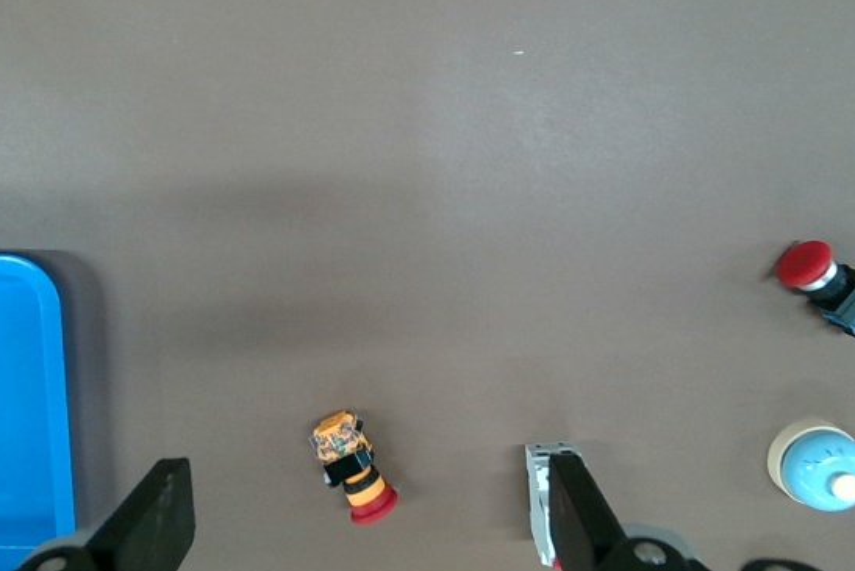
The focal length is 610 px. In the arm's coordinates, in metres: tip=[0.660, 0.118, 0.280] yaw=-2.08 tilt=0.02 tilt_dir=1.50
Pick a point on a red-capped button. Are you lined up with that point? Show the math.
Red-capped button: at (841, 288)
Spot straight below the gripper: (399, 279)
Error right in the image ~ 0.311 m
Error up in the image ~ -0.006 m
Image right, in the arm's axes = (cos(yaw), sin(yaw)) = (cos(-2.08), sin(-2.08)) = (-0.487, -0.873)
Image up, in the arm's axes = (-sin(yaw), cos(yaw)) = (0.873, -0.487)
Move = error right * image right + error up * image up = 0.311 * (-0.487, -0.873) + (-0.006) * (0.873, -0.487) = (-0.157, -0.269) m
New position = tip + move = (0.660, 0.118) + (-0.157, -0.269) = (0.503, -0.151) m
Length of the move = sqrt((-0.157)**2 + (-0.269)**2) = 0.311 m
Lined up (within 0.02 m)? 0.311 >= 0.02, so no
